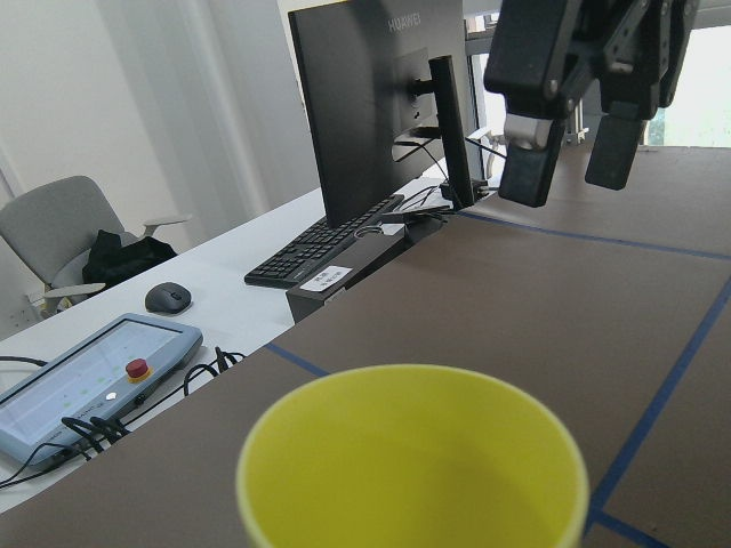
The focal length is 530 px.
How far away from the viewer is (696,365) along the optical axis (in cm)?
47.4

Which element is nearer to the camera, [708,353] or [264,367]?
[708,353]

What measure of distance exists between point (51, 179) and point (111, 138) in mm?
283

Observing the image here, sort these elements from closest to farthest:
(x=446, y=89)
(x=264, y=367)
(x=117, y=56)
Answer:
(x=264, y=367)
(x=446, y=89)
(x=117, y=56)

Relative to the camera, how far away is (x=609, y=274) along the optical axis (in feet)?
2.08

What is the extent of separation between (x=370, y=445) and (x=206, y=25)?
7.313 ft

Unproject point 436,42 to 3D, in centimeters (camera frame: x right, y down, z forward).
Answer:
(13.0, -42.5, 96.3)

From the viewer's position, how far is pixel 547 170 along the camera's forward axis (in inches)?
10.25

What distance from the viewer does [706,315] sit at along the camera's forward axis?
1.741 feet

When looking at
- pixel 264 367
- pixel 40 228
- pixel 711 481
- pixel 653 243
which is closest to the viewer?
pixel 711 481

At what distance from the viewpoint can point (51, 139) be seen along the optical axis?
6.551 ft

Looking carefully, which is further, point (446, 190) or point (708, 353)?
point (446, 190)

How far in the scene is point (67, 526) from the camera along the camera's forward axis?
1.478ft

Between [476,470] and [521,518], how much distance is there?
16 millimetres

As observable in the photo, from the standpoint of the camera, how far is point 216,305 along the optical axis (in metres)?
0.97

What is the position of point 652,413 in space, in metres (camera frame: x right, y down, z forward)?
(0.236, 0.113, 0.436)

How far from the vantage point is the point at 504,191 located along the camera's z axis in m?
0.28

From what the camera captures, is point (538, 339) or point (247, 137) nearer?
point (538, 339)

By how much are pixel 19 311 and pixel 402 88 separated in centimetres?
182.9

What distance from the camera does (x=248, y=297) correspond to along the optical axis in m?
0.97

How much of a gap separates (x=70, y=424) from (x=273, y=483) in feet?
1.80

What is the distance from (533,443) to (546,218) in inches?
28.77

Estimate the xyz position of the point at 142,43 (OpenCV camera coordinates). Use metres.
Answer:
(-0.911, -0.948, 2.158)
